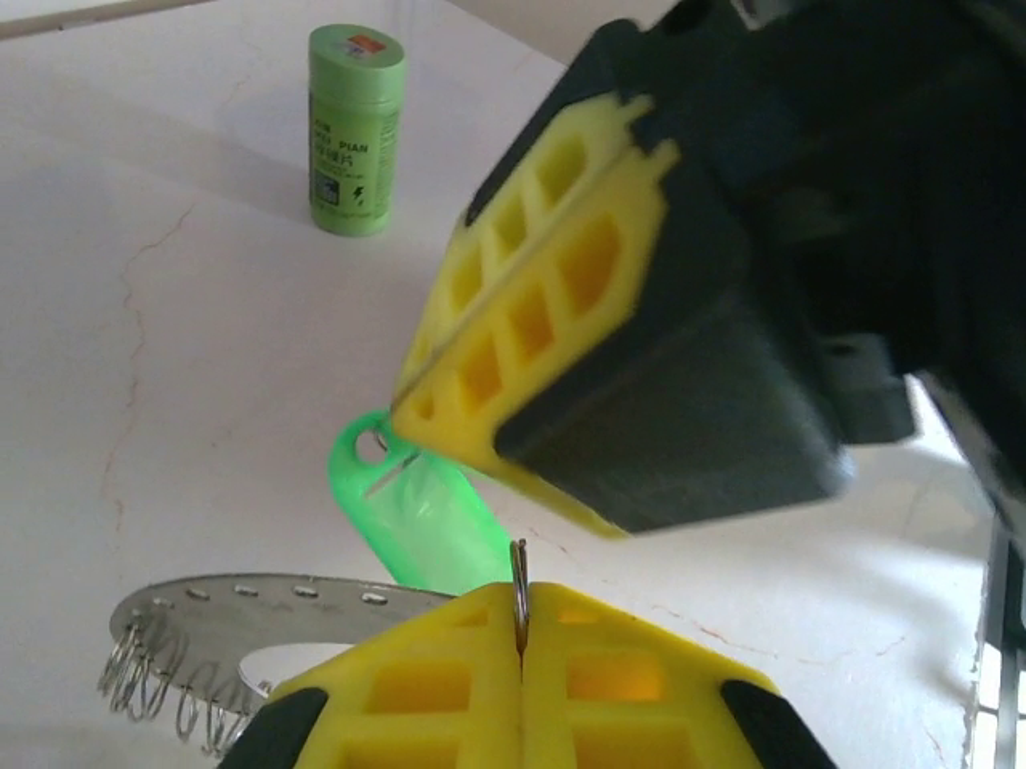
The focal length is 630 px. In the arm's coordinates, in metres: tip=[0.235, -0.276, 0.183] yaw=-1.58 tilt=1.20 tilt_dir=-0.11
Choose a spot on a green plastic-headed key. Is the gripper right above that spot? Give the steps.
Green plastic-headed key: pixel (424, 521)
Going straight down, the gripper lands: below the image
Error right in the image ~ -0.015 m
Error up in the image ~ 0.021 m
Image right, in the arm's axes = (cos(yaw), sin(yaw)) = (cos(-1.58), sin(-1.58)) = (-0.009, -1.000)
Image up, in the arm's axes = (-sin(yaw), cos(yaw)) = (1.000, -0.009)
Move = error right * image right + error up * image up = -0.015 * (-0.009, -1.000) + 0.021 * (1.000, -0.009) = (0.021, 0.015) m
Target = tip + move = (0.235, -0.276) + (0.021, 0.015) = (0.256, -0.261) m
Length of the move = sqrt(0.021**2 + 0.015**2) = 0.026 m
Lined up (within 0.02 m)? 0.026 >= 0.02, so no
